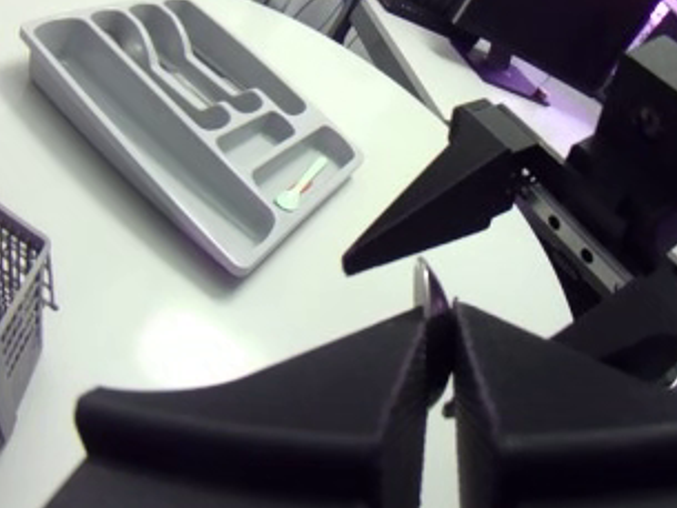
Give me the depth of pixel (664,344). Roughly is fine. around 134 mm
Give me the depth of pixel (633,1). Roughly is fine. around 1194 mm
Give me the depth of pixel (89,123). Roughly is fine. around 433 mm
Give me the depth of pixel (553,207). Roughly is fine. around 187 mm
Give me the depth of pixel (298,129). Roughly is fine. around 581 mm
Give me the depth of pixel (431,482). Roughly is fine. around 398 mm
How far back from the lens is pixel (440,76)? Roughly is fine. around 1104 mm
